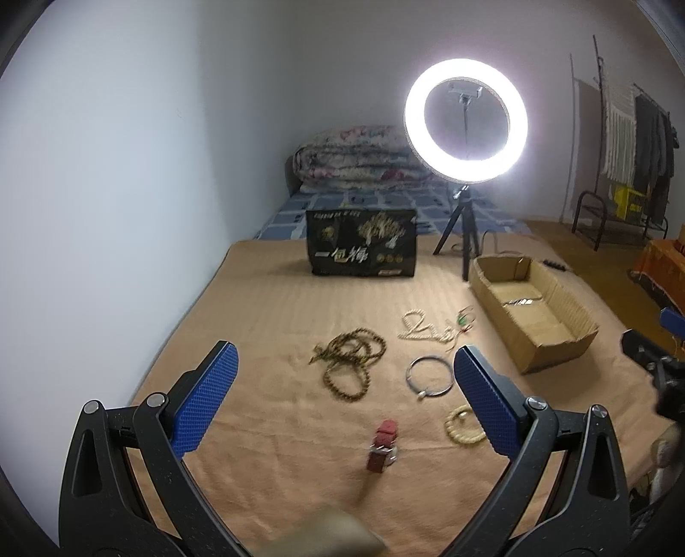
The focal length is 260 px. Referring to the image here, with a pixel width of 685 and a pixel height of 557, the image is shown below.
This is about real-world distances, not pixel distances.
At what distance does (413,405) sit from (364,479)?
0.385 ft

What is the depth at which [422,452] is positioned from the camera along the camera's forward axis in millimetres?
241

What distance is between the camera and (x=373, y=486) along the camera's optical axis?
0.694 feet

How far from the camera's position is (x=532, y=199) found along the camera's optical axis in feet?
5.478

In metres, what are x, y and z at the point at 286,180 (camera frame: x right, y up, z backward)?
(-0.283, 0.442, -1.231)

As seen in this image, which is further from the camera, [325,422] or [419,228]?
[419,228]

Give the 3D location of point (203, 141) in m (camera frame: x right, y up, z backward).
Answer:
(-0.344, 0.315, -0.525)

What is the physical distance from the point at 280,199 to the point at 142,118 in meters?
0.847

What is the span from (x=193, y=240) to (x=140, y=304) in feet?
0.702

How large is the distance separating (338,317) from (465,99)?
0.490 m

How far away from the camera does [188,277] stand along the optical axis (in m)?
0.507

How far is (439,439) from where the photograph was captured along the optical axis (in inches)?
9.88

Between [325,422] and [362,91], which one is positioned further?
[362,91]

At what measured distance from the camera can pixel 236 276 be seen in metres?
0.597

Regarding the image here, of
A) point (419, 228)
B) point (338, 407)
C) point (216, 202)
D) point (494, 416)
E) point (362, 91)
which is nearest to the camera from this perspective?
point (494, 416)

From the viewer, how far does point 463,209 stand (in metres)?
0.524

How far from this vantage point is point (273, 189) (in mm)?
1048

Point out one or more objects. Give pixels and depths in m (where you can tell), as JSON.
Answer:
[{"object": "silver bangle", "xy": [430, 377]}, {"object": "red-strap watch", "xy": [382, 446], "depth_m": 0.215}, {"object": "lit ring light", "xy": [465, 121]}, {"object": "brown bead necklace", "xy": [348, 360]}, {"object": "white bead string", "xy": [421, 329]}, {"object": "pale bead bracelet", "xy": [464, 426]}]
